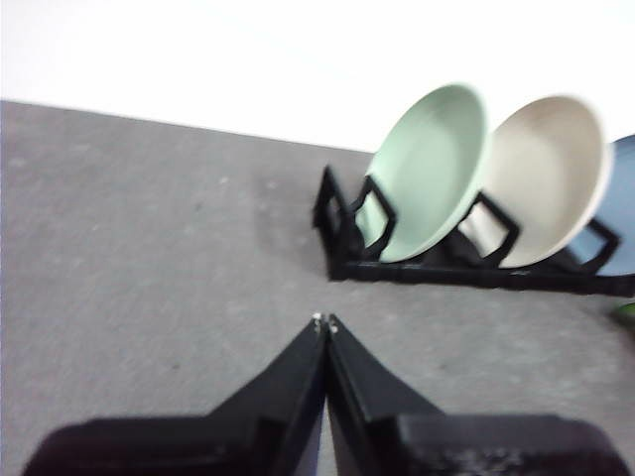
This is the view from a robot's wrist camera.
gripper advance to level with the plate at [427, 168] - 15.4 in
lateral gap to the plate at [427, 168] - right by 4.6 in
distance camera to the rack at [452, 262] - 21.2 in
